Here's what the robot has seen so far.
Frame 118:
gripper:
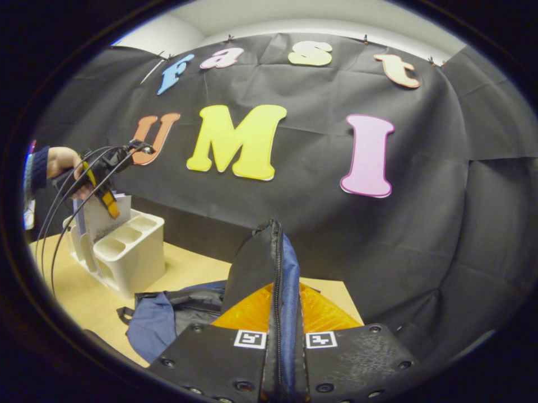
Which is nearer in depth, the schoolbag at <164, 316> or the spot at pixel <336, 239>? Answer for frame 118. the schoolbag at <164, 316>
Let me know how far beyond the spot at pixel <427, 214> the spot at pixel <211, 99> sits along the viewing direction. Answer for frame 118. 21.1 cm
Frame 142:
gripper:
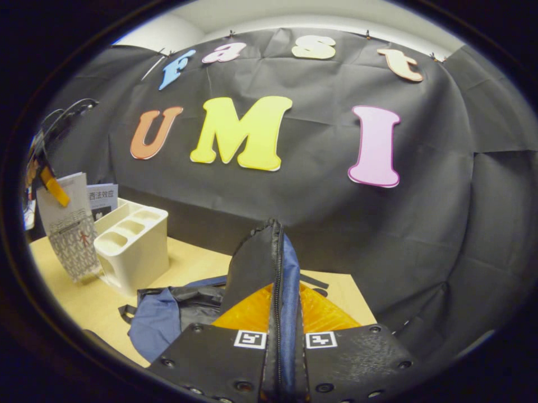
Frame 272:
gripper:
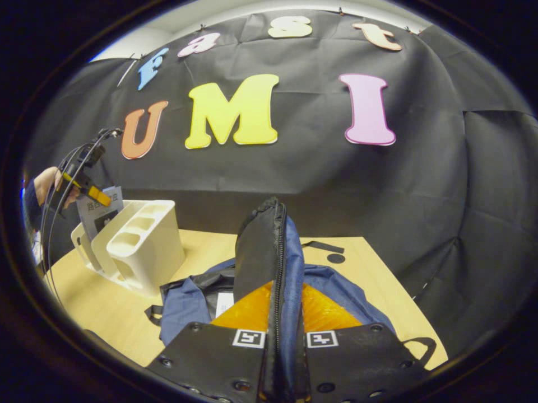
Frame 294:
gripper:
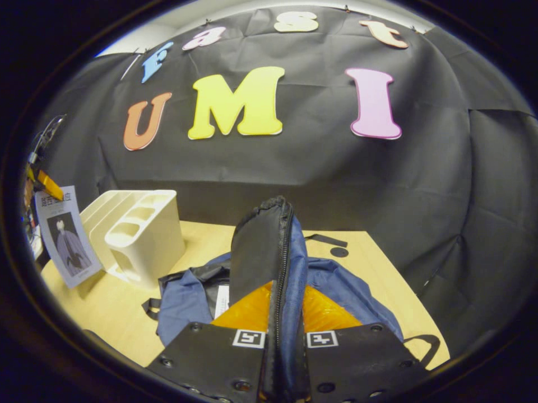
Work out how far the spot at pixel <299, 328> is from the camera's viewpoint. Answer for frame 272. 7.1 cm
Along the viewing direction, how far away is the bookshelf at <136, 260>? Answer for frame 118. 33.1 cm
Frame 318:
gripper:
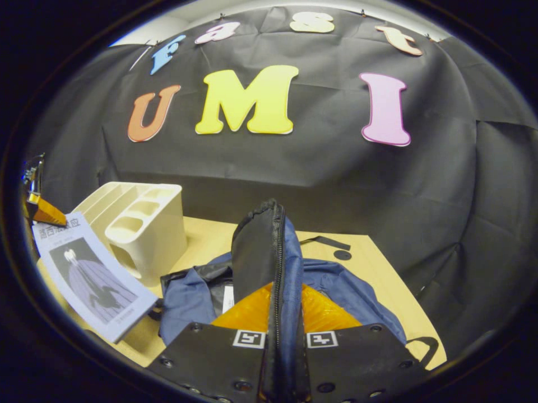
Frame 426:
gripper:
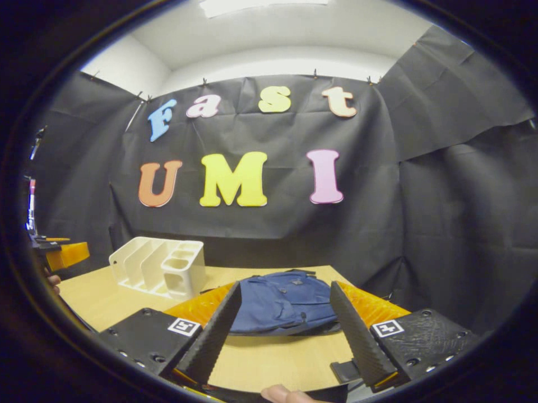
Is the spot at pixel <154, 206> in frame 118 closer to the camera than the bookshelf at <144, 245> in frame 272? no
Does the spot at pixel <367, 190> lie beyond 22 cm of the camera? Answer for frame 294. yes
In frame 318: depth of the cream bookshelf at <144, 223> 28.8 cm
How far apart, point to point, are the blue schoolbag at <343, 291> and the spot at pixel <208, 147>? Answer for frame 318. 63.3 cm
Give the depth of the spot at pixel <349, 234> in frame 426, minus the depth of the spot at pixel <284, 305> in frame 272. 75.0 cm
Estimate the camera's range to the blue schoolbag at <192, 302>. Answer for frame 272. 28.3 cm
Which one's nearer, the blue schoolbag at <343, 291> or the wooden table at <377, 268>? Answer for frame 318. the blue schoolbag
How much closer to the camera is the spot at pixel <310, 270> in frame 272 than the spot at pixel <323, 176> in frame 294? 17.5 cm
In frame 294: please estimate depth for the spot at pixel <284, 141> 55.0 cm
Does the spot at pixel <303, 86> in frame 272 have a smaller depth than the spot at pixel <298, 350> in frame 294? no
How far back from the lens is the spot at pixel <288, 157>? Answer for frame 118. 57.6 cm
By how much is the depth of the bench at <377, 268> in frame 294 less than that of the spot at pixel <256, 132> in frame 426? 56.7 cm
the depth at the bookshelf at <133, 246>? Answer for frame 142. 30.4 cm
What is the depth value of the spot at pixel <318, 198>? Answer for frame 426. 84.7 cm
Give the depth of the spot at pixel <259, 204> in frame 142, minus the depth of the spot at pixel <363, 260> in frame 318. 13.2 cm
